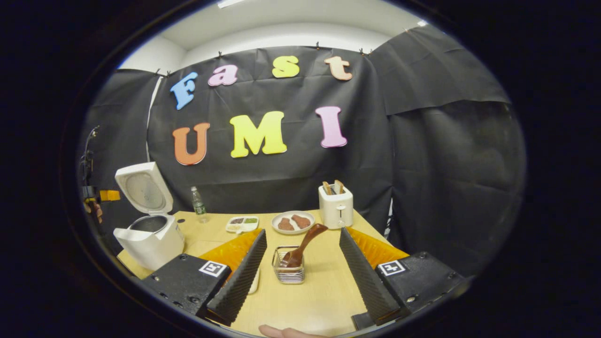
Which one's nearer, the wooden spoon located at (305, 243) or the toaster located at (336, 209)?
wooden spoon
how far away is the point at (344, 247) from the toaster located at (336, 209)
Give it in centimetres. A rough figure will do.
44
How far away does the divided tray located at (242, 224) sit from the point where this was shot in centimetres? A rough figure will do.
65
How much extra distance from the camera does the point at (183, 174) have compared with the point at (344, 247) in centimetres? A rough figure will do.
68
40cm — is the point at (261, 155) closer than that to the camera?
no
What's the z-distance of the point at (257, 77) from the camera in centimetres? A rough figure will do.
83
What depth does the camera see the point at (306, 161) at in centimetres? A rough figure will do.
90
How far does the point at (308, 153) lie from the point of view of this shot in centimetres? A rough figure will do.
90
